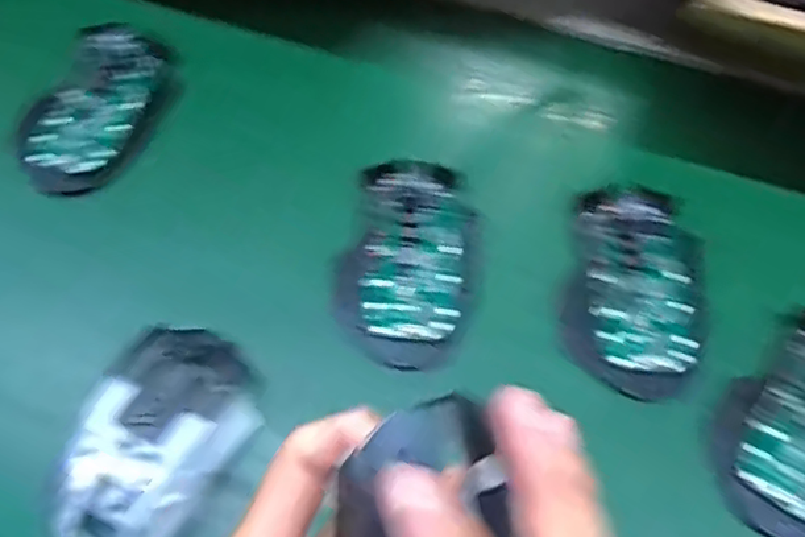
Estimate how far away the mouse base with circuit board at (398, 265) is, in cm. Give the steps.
Endpoints: (406, 159), (406, 370)
Real span ≈ 11.4 cm
Span in pixels = 370 - 159 = 211 px
Focal length ≈ 790 px
Depth = focal length · real span / span in pixels = 790 · 11.4 / 211 = 42.7 cm
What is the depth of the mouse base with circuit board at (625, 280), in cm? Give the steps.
Endpoints: (633, 185), (634, 399)
Real span ≈ 11.3 cm
Span in pixels = √((634 - 633)² + (399 - 185)²) = 214 px
Depth = focal length · real span / span in pixels = 790 · 11.3 / 214 = 41.7 cm
